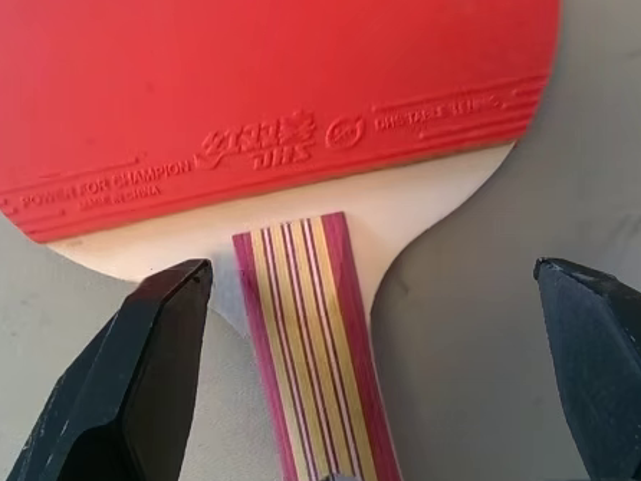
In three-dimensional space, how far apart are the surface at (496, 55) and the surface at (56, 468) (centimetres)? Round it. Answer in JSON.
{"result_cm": 11}
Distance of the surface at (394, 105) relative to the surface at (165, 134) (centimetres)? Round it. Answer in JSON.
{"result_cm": 5}
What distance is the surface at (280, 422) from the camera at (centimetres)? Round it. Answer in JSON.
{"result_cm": 12}
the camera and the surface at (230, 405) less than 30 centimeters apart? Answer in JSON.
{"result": true}
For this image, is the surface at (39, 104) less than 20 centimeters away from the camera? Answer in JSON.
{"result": true}
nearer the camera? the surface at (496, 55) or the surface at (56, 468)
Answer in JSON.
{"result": "surface at (56, 468)"}
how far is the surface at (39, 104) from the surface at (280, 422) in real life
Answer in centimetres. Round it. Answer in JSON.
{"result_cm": 9}
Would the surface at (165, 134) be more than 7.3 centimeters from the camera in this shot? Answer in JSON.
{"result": true}
